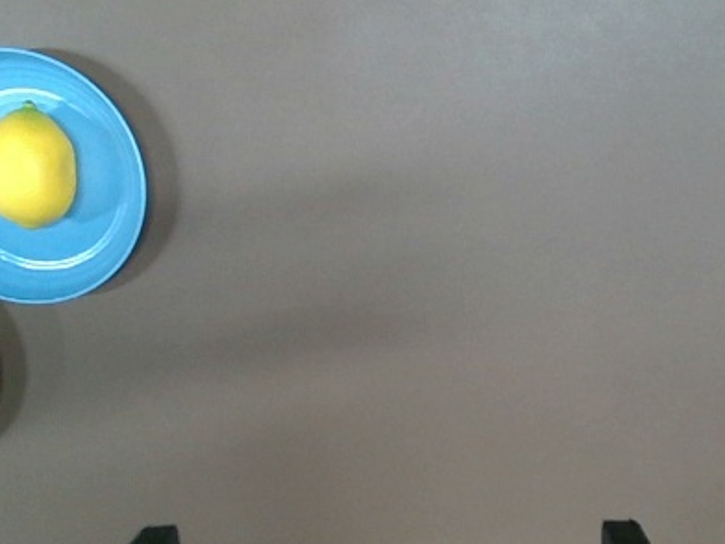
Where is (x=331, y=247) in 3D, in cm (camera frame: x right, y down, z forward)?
(-2.4, -2.0, 59.1)

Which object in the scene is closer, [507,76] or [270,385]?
[507,76]

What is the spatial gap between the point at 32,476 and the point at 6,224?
23.5cm

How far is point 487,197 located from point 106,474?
42.2 cm

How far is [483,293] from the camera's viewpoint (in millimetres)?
587

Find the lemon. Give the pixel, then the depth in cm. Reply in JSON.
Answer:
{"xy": [28, 169], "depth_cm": 53.7}

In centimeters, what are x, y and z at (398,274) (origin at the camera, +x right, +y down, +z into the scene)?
(3.1, 0.2, 59.1)

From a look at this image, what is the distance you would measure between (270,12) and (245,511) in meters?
0.432

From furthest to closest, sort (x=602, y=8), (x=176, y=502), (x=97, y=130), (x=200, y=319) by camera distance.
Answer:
1. (x=176, y=502)
2. (x=200, y=319)
3. (x=97, y=130)
4. (x=602, y=8)

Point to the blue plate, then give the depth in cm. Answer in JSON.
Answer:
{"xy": [95, 222], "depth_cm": 59.9}

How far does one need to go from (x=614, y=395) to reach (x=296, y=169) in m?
0.327

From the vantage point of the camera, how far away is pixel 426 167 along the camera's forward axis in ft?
1.855

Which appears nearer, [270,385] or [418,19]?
[418,19]

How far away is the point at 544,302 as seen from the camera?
58.2cm

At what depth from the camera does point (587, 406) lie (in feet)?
1.973

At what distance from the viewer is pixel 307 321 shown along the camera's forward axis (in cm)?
61.1

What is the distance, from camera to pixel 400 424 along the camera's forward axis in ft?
2.052

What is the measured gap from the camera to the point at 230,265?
0.606 m

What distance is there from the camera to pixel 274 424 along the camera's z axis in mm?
639
